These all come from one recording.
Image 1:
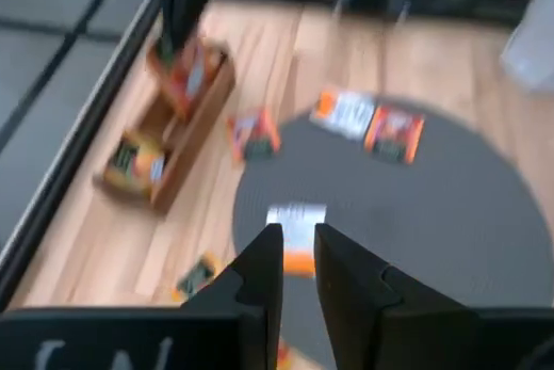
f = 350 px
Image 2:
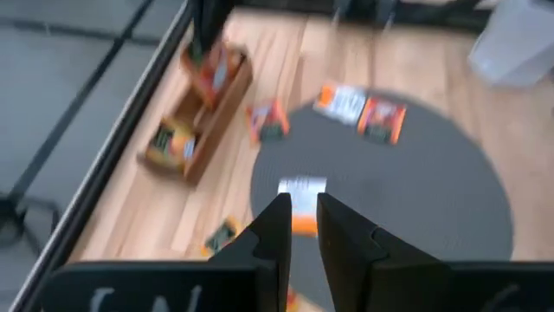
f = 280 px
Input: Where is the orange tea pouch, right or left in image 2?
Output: right
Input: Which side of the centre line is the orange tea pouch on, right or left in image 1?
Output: right
